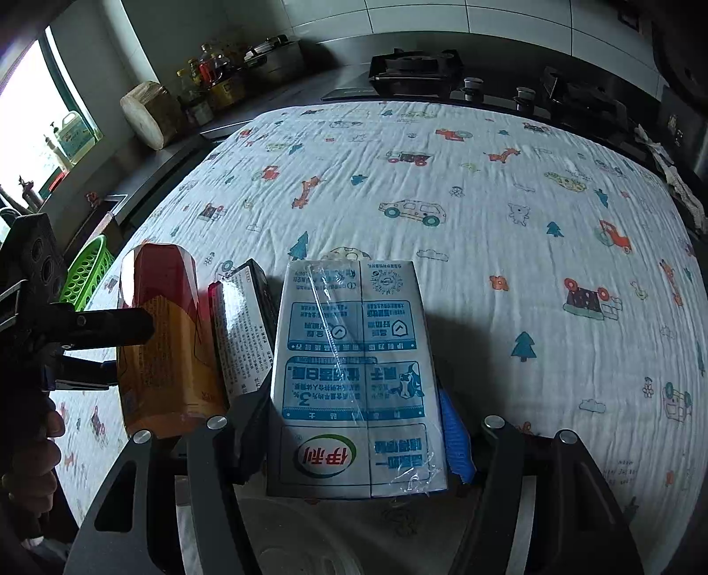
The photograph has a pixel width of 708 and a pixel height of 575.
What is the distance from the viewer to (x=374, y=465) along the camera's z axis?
0.075 metres

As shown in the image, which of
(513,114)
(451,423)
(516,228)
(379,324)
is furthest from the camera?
(513,114)

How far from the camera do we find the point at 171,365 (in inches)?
4.76

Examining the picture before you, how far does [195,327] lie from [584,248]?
29.1 centimetres

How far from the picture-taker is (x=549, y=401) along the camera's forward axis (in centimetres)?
11.5

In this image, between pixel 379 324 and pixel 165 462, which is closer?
pixel 165 462

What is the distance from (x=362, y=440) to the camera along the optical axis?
8.1 cm

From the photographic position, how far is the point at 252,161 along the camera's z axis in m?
0.339

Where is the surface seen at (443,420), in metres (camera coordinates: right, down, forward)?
(0.031, 0.040, 0.083)

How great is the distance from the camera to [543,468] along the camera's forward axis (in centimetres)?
5.3

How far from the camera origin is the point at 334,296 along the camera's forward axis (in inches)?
4.50

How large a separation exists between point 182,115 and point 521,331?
1.029 metres

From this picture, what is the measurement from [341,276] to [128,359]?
12.8 centimetres

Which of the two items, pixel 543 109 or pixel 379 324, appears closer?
pixel 379 324

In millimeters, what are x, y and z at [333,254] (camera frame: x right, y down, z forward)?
(-14, -35, 202)

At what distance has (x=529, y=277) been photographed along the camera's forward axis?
15.6 centimetres

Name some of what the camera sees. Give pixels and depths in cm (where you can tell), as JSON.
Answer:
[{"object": "green basket", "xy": [84, 274]}, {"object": "small dark box", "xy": [241, 327], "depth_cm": 16.2}, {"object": "stove", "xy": [412, 73], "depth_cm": 46.8}, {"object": "bottle", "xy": [164, 336], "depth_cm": 12.9}, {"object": "wooden block", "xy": [146, 115]}]

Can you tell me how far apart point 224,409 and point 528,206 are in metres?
0.271
